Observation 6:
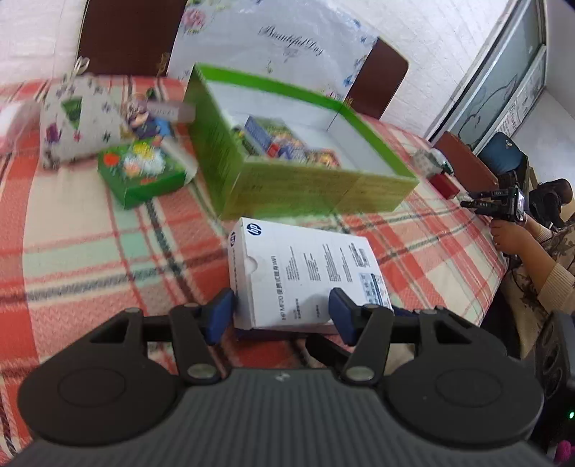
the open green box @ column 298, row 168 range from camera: 21.3 cm
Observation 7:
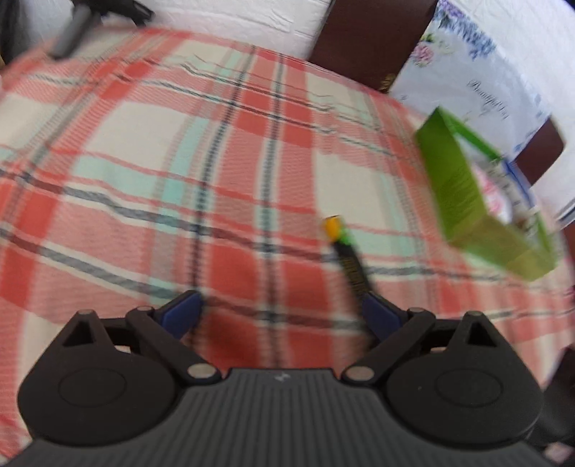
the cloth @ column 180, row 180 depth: 18.9 cm
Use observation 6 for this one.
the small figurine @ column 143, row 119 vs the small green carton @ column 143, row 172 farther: the small figurine
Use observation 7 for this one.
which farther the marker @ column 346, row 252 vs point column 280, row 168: point column 280, row 168
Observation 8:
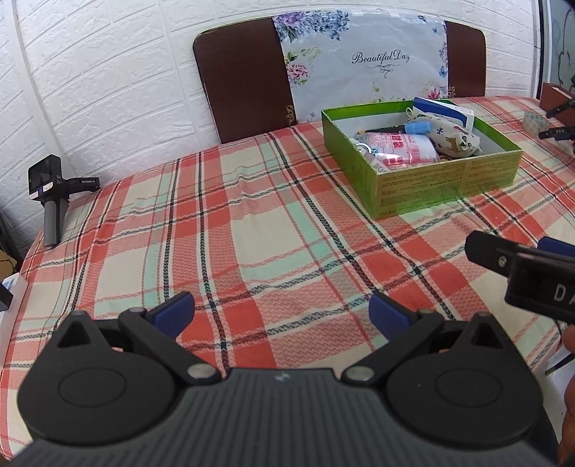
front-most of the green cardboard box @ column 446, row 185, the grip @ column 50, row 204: the green cardboard box
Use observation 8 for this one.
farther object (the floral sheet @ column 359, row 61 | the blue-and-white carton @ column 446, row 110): the floral sheet
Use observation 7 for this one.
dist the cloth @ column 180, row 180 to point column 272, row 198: 7.3 cm
